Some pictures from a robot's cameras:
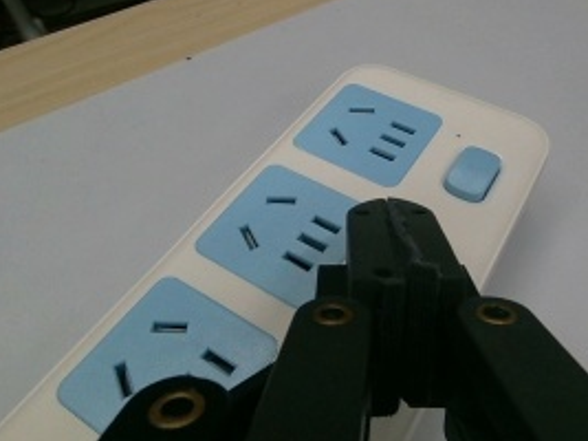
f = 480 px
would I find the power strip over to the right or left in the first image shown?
Right
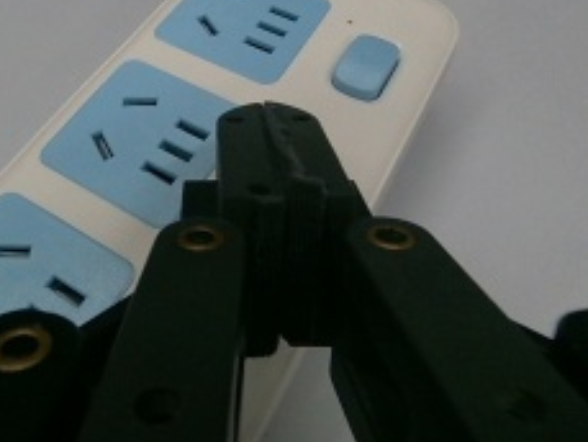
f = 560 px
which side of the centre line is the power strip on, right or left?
Right
